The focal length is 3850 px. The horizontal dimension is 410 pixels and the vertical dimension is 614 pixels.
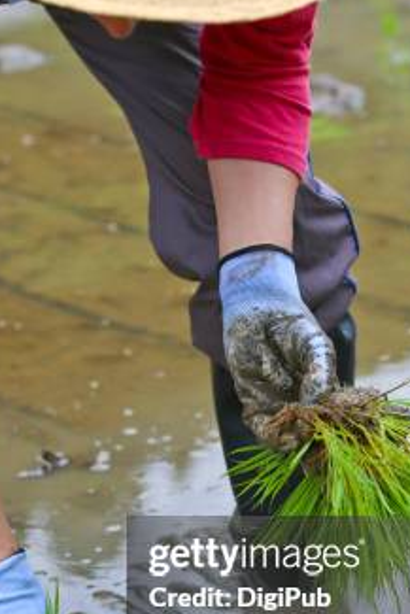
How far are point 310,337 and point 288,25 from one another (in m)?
0.40

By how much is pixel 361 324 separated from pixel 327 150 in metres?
1.42

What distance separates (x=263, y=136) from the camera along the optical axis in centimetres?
496

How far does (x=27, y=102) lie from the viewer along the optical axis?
925 centimetres

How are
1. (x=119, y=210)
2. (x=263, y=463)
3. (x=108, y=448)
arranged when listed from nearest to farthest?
(x=263, y=463), (x=108, y=448), (x=119, y=210)

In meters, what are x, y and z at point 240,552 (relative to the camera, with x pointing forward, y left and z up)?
(5.82, -0.05, -0.37)

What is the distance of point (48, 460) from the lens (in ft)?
20.9

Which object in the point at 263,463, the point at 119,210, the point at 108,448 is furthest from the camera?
the point at 119,210

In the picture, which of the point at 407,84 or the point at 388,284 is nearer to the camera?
the point at 388,284

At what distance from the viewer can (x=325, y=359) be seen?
4.80 meters

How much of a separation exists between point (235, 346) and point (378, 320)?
2.28 m

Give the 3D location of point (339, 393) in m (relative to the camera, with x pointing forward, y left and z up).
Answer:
(4.83, -0.17, -0.11)

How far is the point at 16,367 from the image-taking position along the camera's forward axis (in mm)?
7005

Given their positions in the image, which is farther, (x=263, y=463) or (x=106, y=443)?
(x=106, y=443)

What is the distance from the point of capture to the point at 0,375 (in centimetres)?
695

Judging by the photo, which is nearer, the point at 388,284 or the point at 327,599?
the point at 327,599

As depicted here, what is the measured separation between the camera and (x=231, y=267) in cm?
501

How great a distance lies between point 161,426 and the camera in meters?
6.57

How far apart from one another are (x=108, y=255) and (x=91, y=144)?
1.06 meters

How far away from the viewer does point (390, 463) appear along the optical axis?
4850mm

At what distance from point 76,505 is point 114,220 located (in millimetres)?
1939

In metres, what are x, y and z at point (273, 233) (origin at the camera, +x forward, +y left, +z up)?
(5.00, -0.09, 0.10)

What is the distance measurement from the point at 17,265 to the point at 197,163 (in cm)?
249
